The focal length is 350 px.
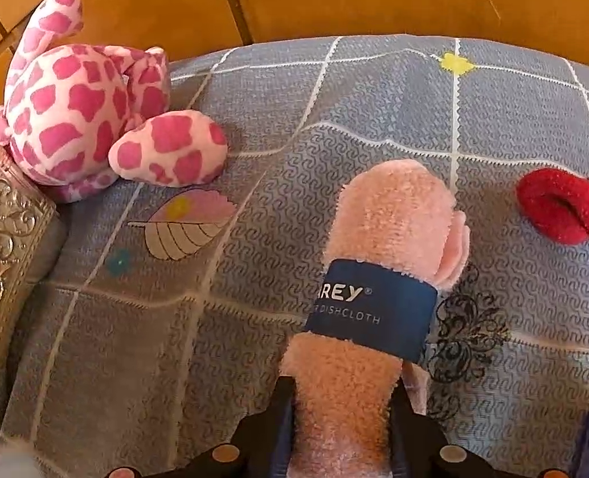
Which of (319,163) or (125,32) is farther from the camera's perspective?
(125,32)

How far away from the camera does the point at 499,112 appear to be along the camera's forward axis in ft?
0.61

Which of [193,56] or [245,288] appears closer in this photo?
[245,288]

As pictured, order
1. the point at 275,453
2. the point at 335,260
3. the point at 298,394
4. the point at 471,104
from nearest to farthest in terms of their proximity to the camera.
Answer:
the point at 275,453 < the point at 298,394 < the point at 335,260 < the point at 471,104

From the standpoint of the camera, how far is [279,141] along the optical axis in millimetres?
212

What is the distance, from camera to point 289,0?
0.958 ft

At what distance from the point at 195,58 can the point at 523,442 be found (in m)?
0.40

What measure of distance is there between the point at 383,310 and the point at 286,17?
32.9cm

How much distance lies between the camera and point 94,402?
0.459ft

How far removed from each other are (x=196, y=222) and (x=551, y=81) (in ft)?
0.90

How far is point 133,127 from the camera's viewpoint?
20.6 cm

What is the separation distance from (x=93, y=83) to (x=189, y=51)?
0.24 m

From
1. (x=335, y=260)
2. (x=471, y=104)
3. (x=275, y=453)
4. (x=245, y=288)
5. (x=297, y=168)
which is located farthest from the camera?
(x=471, y=104)

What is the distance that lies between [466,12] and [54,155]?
13.40 inches

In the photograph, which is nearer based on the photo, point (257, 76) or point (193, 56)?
point (257, 76)

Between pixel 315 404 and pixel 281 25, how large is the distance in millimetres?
358

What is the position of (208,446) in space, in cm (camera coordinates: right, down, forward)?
(-3.7, 8.0, 11.8)

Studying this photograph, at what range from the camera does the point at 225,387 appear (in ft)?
0.43

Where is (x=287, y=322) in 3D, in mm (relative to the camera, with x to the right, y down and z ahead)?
(-3, 34, 141)

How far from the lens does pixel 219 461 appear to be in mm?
68

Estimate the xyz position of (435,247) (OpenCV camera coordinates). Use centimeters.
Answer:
(4.9, 0.2, 11.5)

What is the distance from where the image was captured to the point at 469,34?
0.27 metres

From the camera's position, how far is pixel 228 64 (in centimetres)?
28.8
